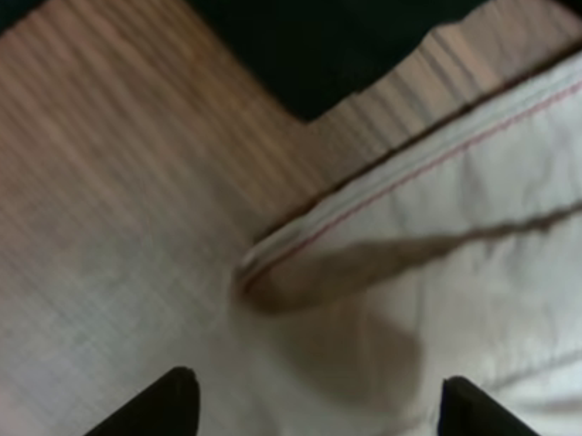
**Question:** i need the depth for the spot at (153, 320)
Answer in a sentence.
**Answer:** I'd say 13.2 centimetres.

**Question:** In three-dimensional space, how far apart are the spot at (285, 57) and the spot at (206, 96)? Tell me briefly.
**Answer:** About 2.3 centimetres, straight-line.

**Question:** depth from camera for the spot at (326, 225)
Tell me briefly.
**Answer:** Maybe 12.6 centimetres.

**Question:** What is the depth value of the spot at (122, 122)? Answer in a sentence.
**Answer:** The spot at (122, 122) sits about 12.3 centimetres away.

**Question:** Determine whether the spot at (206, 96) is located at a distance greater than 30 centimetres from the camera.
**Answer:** No.

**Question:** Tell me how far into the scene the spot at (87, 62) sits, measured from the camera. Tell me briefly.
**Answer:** About 12.1 centimetres.

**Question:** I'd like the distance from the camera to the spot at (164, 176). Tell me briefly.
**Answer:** Looks like 12.5 centimetres.

